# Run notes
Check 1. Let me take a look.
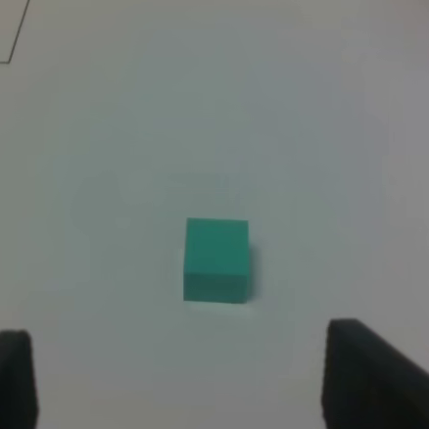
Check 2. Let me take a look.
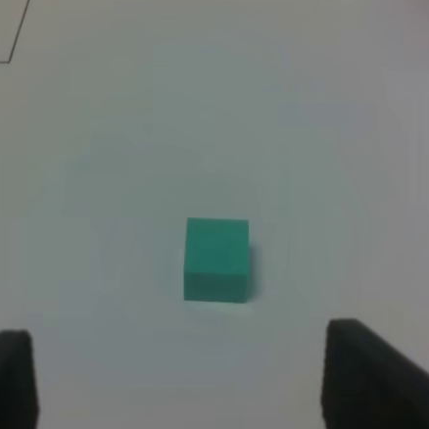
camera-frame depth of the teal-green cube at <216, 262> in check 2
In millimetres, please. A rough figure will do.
368 mm

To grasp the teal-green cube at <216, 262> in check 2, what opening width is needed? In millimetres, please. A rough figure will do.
41 mm

